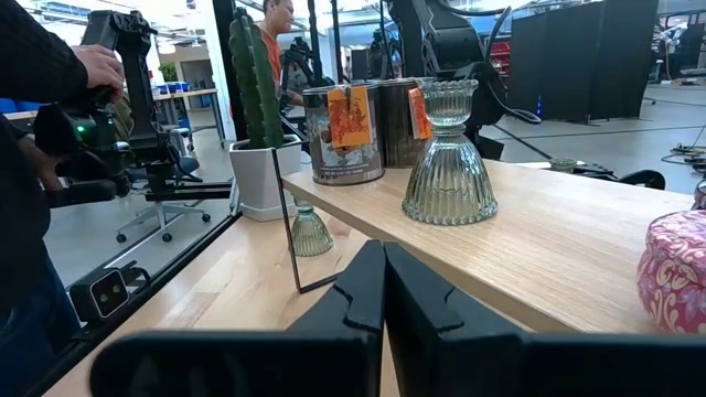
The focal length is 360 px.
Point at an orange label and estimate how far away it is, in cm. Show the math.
Position in the image: (349, 117)
Edge pixels: (347, 88), (352, 144)
Span in pixels = √((352 − 347)² + (144 − 88)²) = 56 px
Actual span ≈ 4.8 cm
Depth = focal length × actual span / span in pixels = 360 × 4.8 / 56 = 30.9 cm
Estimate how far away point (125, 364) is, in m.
0.03
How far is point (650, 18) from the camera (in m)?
4.13
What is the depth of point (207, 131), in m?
4.86
